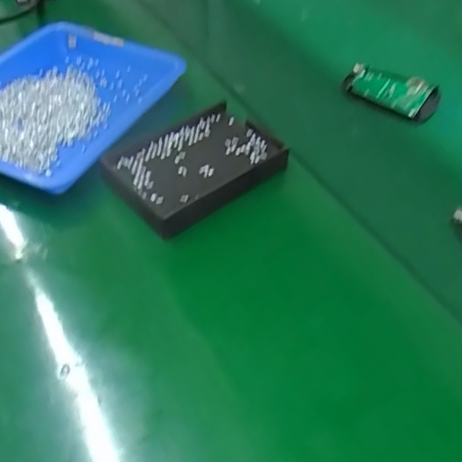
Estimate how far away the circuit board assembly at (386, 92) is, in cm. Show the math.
Edges: (348, 73), (436, 108)
Actual span ≈ 10.0 cm
Span in pixels = √((436 - 348)² + (108 - 73)²) = 95 px
Focal length ≈ 490 px
Distance from the camera = focal length × actual span / span in pixels = 490 × 10.0 / 95 = 51.6 cm
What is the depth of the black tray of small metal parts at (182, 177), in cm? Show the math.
Edges: (126, 202), (255, 124)
Actual span ≈ 12.9 cm
Span in pixels = √((255 - 126)² + (202 - 124)²) = 151 px
Distance from the camera = focal length × actual span / span in pixels = 490 × 12.9 / 151 = 41.9 cm
